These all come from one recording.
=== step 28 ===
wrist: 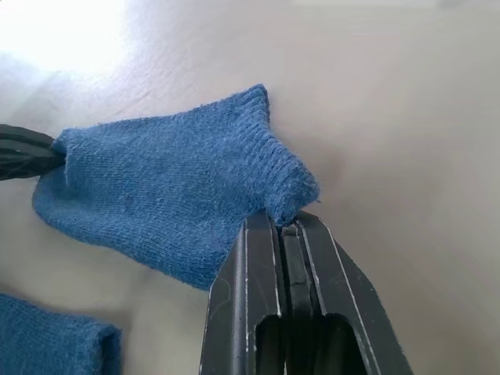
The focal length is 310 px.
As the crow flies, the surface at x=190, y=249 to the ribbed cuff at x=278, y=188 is 4.0 cm.
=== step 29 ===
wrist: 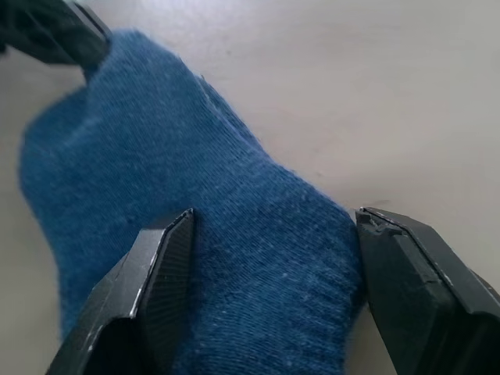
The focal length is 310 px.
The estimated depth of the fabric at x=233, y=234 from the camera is 9.5 cm.
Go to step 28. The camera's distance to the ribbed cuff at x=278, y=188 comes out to 8.8 cm.
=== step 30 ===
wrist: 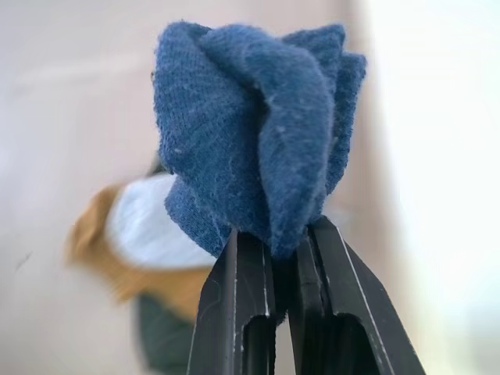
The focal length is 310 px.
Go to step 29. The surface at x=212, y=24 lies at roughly 18.3 cm from the camera.
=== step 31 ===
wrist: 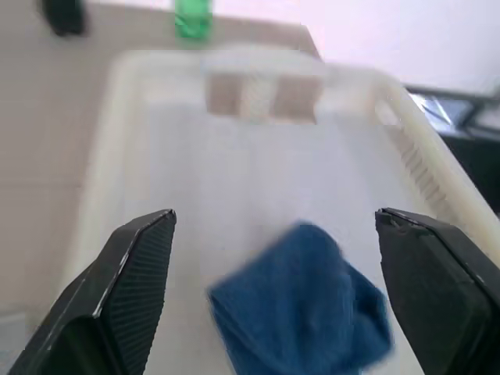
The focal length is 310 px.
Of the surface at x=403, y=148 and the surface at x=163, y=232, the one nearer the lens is the surface at x=163, y=232.
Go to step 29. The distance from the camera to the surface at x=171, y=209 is 10.4 cm.
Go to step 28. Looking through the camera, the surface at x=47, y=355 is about 12.8 cm away.
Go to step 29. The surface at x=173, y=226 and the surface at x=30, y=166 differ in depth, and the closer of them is the surface at x=173, y=226.
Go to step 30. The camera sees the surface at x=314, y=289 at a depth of 6.2 cm.
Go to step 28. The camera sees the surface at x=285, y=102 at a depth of 15.7 cm.
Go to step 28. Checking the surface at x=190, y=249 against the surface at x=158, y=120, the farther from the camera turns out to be the surface at x=158, y=120.
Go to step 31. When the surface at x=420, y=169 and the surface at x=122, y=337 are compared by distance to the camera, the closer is the surface at x=122, y=337.
